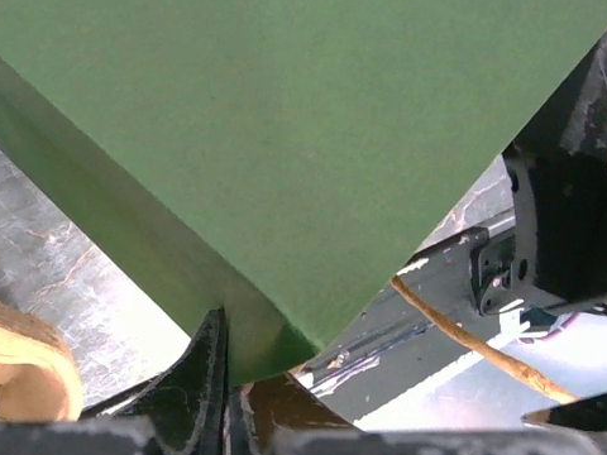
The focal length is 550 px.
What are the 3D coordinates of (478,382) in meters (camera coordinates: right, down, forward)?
(0.170, 0.153, 0.554)

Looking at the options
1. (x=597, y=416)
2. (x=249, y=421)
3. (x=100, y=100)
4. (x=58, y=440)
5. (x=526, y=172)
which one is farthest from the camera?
(x=526, y=172)

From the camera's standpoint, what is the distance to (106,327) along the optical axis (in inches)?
12.63

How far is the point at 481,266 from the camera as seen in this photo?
1.674 ft

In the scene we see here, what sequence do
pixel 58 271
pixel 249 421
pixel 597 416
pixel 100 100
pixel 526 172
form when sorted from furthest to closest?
pixel 58 271, pixel 526 172, pixel 597 416, pixel 100 100, pixel 249 421

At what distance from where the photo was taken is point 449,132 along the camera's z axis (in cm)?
11.4

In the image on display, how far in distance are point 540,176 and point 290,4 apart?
4.76 inches

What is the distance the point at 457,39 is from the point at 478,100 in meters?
0.013

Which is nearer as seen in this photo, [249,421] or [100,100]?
[249,421]

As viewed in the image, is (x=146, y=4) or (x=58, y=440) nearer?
(x=58, y=440)

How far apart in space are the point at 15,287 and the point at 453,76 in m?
0.262

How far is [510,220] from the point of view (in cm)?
53.7

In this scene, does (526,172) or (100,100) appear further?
(526,172)

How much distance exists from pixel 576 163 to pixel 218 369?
6.03 inches

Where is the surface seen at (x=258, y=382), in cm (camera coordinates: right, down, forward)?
(-0.8, 2.6, 9.2)

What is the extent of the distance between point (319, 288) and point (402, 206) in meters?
0.023

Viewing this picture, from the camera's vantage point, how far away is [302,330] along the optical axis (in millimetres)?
98

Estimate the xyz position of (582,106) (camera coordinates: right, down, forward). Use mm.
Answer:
(94, -41, 202)

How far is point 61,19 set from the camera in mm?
101

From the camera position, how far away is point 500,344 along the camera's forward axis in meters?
0.562

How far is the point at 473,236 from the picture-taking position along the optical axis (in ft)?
1.675

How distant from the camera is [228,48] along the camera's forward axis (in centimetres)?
10.6

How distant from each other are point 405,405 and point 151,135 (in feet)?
1.471
